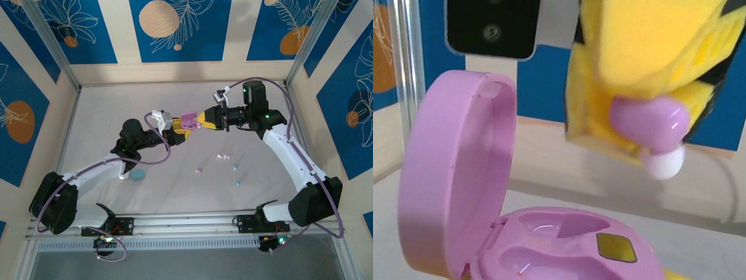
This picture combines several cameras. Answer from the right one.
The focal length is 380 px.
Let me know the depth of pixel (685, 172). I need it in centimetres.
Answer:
68.8 centimetres.
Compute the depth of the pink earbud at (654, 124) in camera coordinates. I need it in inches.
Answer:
3.6 inches.
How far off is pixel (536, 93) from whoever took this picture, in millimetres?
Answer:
730 millimetres.
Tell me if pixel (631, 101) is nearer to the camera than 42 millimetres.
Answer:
No.
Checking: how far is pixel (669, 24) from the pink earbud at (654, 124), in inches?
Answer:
1.0 inches.
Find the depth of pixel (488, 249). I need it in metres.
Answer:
0.076 metres.
